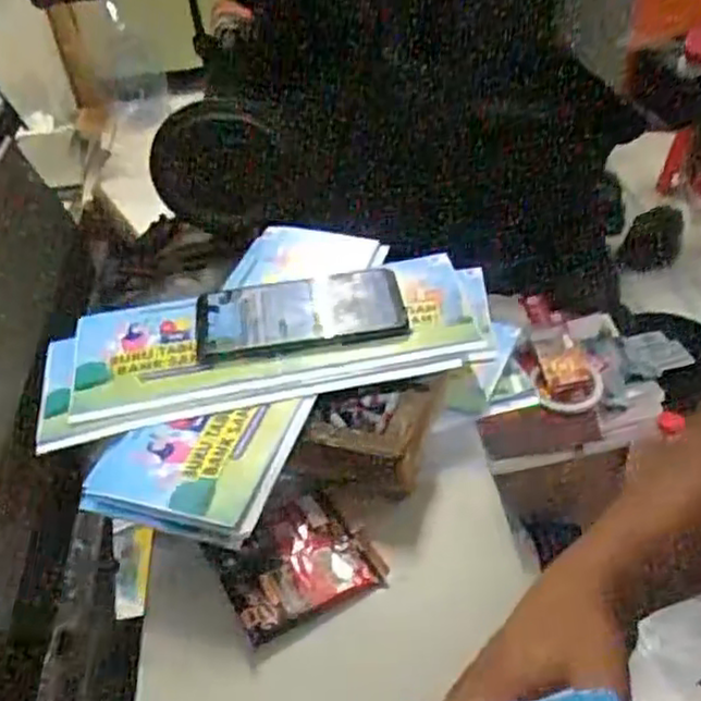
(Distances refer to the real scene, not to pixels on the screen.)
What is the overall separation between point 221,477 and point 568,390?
0.64 m

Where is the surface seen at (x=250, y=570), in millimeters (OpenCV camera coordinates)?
(-66, 145, 491)

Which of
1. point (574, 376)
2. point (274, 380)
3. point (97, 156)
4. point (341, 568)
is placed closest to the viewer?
point (341, 568)

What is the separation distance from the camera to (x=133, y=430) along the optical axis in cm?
52.9

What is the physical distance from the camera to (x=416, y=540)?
506 mm

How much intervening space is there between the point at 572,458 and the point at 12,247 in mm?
774

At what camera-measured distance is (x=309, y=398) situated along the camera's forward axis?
1.760 ft

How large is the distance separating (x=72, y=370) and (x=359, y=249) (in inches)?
10.23

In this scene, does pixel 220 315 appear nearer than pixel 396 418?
No

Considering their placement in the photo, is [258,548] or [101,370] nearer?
[258,548]

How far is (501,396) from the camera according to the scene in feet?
1.96

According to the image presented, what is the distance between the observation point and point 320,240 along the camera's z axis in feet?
2.23

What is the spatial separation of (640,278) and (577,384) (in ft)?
2.77

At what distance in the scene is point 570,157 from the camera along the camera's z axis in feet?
3.50

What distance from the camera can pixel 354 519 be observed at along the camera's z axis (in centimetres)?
51.8

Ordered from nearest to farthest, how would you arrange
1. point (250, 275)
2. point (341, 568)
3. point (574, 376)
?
point (341, 568), point (250, 275), point (574, 376)

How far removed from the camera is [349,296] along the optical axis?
1.978 feet

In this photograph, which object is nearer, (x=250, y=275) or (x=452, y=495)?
(x=452, y=495)

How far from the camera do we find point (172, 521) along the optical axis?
475mm

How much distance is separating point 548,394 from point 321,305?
0.50m

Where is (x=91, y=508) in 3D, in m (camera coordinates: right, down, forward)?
(-0.173, 0.106, 0.499)

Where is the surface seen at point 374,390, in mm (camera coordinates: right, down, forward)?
(18, 30, 556)

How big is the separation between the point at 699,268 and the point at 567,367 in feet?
3.00
